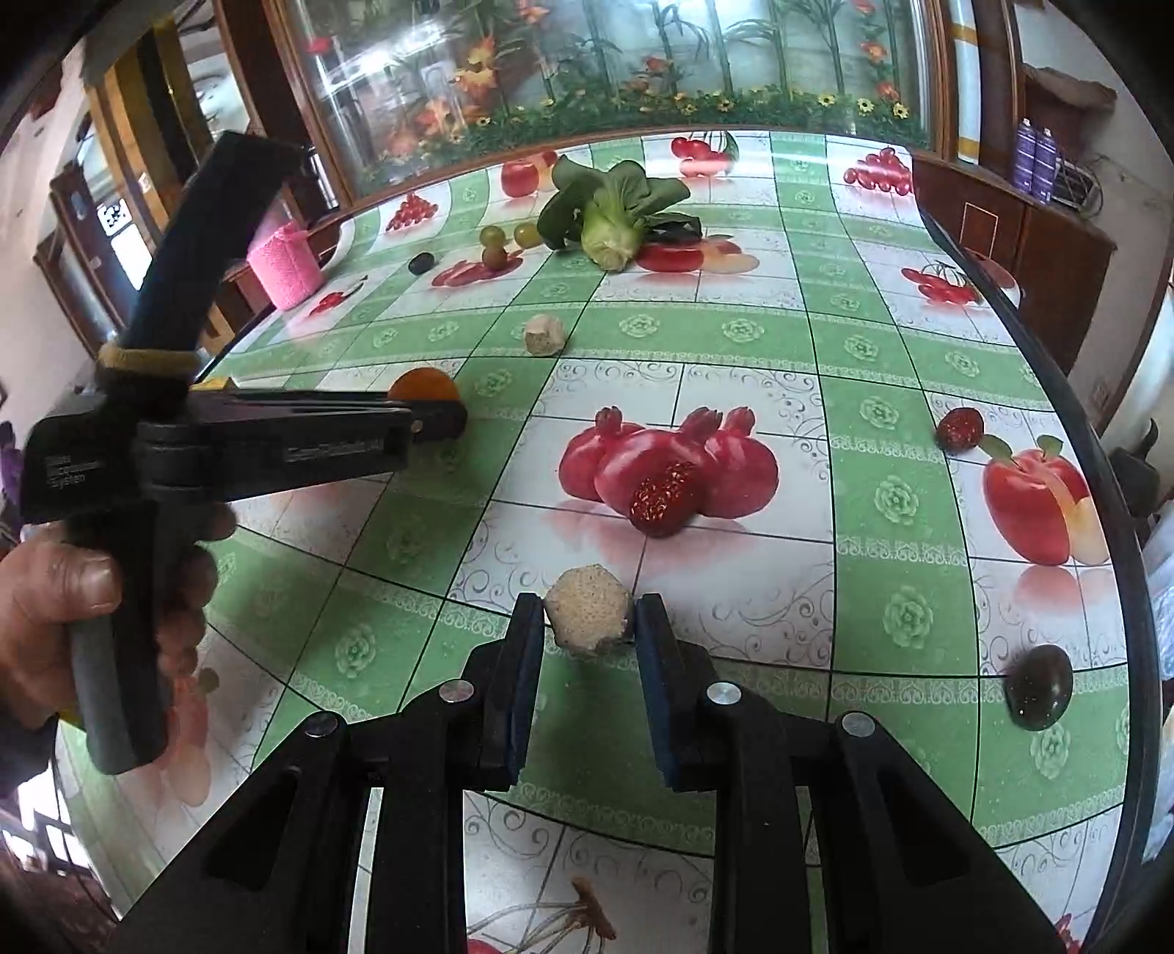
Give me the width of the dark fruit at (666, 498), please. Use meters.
0.020
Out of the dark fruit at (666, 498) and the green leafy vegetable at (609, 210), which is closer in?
dark fruit
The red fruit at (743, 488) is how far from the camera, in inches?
6.4
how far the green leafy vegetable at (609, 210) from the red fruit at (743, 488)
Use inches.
9.4
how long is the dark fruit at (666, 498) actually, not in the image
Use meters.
0.030
